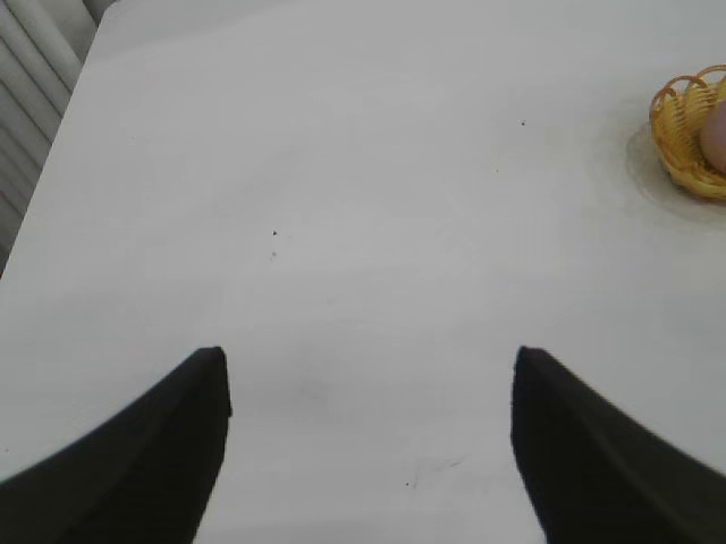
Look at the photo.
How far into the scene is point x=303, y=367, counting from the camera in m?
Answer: I'd say 0.373 m.
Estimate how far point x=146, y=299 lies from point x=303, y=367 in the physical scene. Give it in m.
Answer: Close to 0.124 m.
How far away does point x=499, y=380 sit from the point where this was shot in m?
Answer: It's roughly 0.359 m from the lens.
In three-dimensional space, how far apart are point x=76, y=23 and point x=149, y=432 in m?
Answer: Estimated: 0.687 m.
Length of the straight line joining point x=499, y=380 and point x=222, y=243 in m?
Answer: They're about 0.219 m apart.
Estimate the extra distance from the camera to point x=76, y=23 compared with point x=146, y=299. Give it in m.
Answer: By about 0.237 m.
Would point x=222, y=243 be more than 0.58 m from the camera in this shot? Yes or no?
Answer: No
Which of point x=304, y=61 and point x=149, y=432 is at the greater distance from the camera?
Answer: point x=304, y=61
